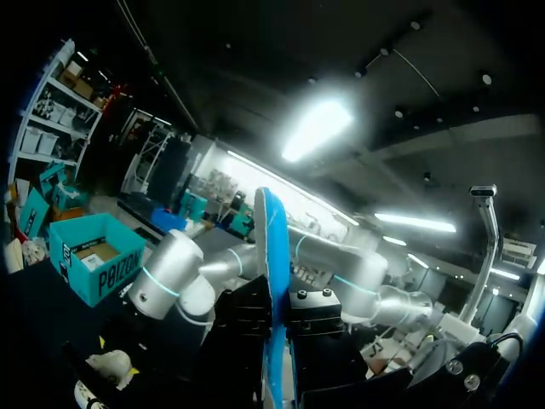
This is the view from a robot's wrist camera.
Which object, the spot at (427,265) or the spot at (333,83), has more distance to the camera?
spot at (427,265)
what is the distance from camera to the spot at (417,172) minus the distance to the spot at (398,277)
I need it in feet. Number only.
-8.1
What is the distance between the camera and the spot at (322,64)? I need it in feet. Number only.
5.7
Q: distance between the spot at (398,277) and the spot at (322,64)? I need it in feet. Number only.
22.7
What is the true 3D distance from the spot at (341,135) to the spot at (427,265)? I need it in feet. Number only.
18.6
